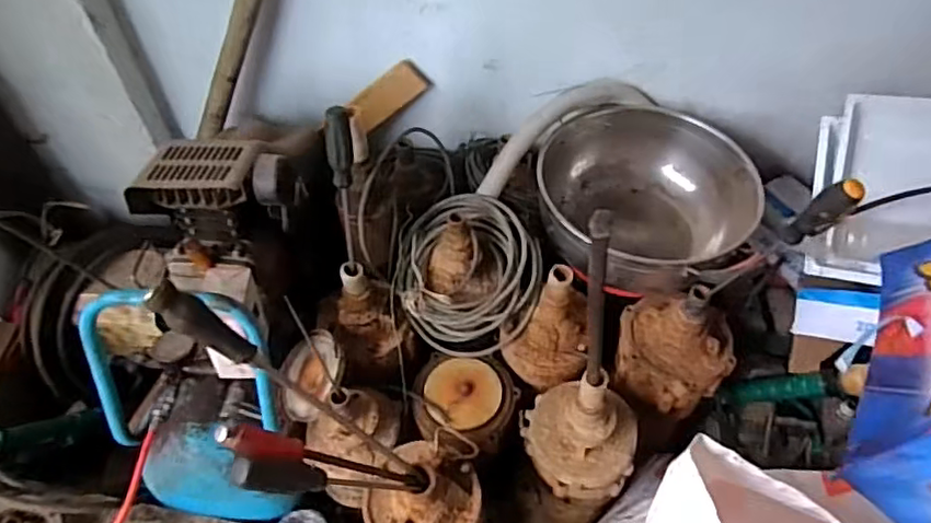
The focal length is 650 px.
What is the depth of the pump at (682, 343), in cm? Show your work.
Edges: (674, 294), (674, 419)
True size ≈ 18.6 cm
Size in the image = 419 - 294 = 125 px
Depth = focal length * true size / size in the image = 650 * 18.6 / 125 = 96.7 cm
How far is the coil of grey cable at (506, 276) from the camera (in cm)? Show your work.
Edges: (468, 193), (468, 357)
True size ≈ 25.6 cm
Size in the image = 357 - 193 = 164 px
Depth = focal length * true size / size in the image = 650 * 25.6 / 164 = 101.5 cm
